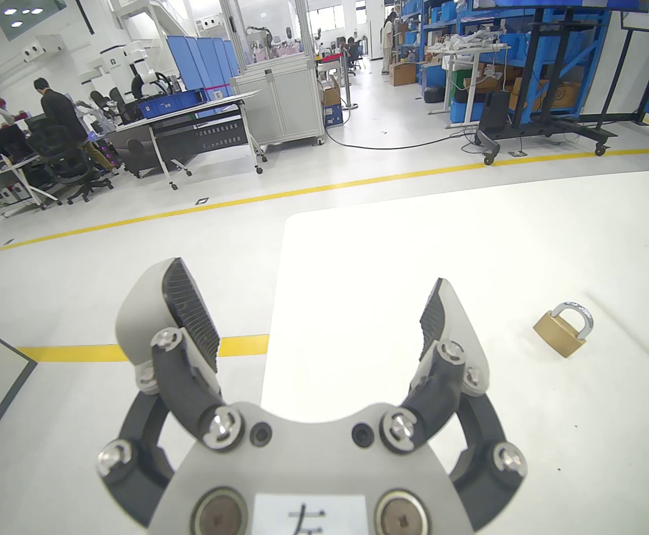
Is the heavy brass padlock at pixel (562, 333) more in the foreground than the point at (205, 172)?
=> yes
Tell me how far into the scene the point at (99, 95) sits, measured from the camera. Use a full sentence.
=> The range from the camera to the point at (99, 95) is 3.03 meters.
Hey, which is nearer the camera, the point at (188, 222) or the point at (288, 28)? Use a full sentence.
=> Between the point at (188, 222) and the point at (288, 28), the one that comes first in depth is the point at (188, 222).
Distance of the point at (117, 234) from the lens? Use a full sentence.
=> The point at (117, 234) sits 2.27 meters from the camera.
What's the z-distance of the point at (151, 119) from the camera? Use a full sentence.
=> The point at (151, 119) lies at roughly 2.36 meters from the camera.
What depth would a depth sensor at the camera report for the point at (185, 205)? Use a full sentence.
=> As far as I can tell, the point at (185, 205) is 2.45 meters from the camera.
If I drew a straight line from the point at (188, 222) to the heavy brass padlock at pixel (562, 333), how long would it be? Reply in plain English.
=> Straight-line distance, the point at (188, 222) to the heavy brass padlock at pixel (562, 333): 2.44 meters.
